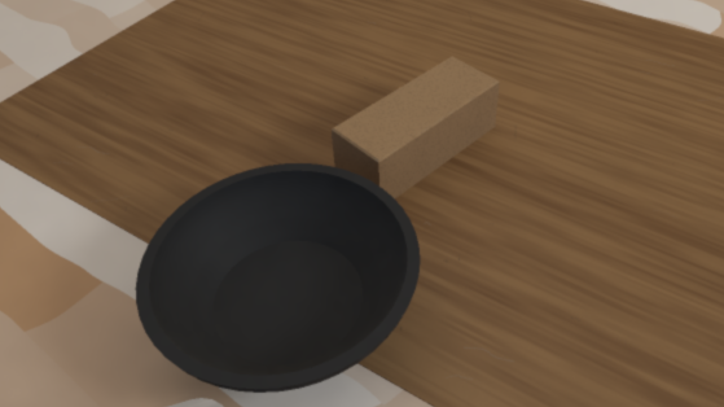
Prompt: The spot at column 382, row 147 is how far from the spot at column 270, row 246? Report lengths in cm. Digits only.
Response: 5.8

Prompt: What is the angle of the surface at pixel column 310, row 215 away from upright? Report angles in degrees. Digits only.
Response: 43

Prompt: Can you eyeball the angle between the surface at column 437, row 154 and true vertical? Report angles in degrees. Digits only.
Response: 0

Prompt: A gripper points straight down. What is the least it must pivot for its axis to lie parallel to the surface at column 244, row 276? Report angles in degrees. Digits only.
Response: 90

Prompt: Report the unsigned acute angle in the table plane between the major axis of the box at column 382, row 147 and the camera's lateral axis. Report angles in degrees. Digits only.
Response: 42

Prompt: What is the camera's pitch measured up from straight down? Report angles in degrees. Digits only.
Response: 44

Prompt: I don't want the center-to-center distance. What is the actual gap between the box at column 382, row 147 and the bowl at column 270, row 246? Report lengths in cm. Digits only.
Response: 1.2

